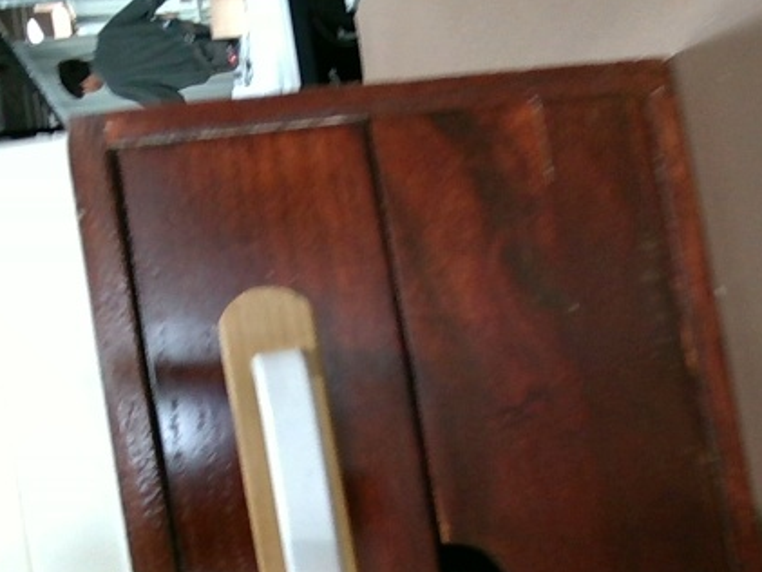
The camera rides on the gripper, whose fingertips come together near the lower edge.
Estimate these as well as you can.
How far ahead of your fingertips is the white bar at (310, 565), counting only the way the gripper faces?
=> 23 millimeters
aligned with the white bar at (310, 565) within 30 millimeters? Return a boolean.
=> true
